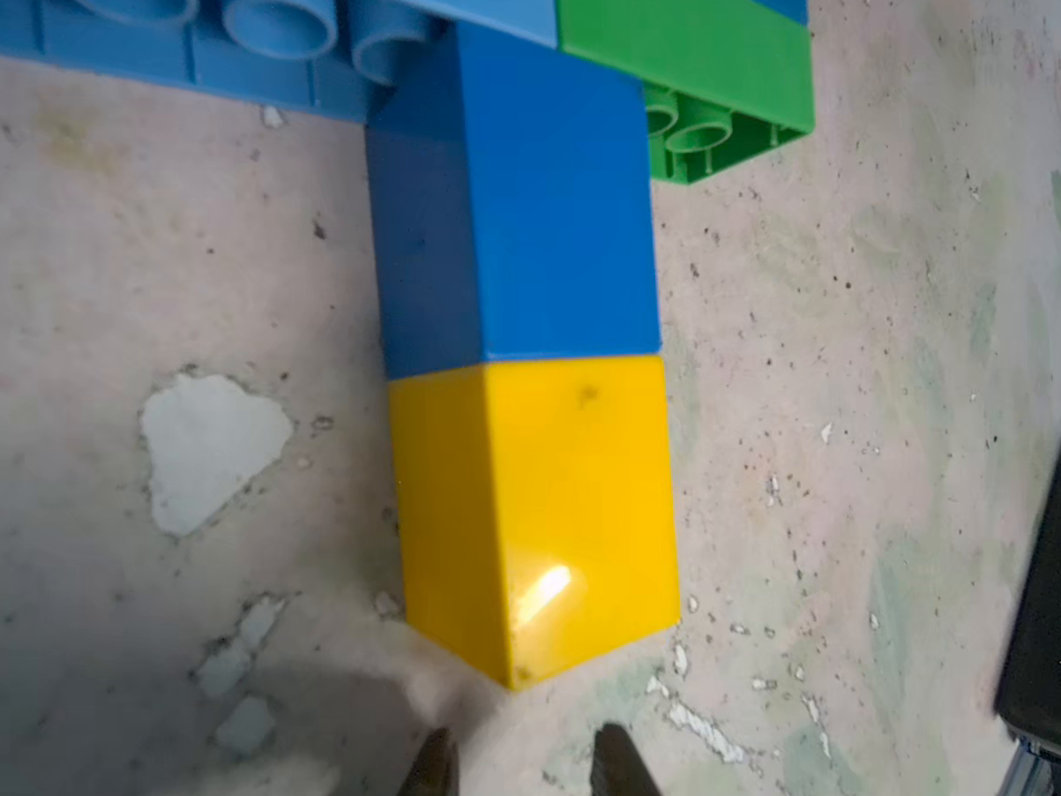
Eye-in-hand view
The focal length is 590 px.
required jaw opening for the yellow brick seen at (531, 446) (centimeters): 4.2
